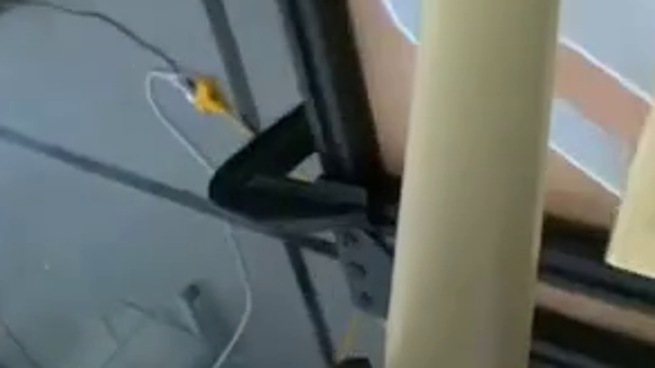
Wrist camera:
d(the point at (346, 155), the cream-handled knife at (469, 232)) - 22 cm
camera distance the point at (34, 14) minus the cream-handled knife at (469, 232) - 209 cm
Euclidean distance the point at (131, 43) to the point at (34, 14) - 40 cm
the point at (265, 252) depth - 214 cm
the point at (131, 43) z distance from camera - 197 cm
the point at (454, 198) observed depth - 9 cm
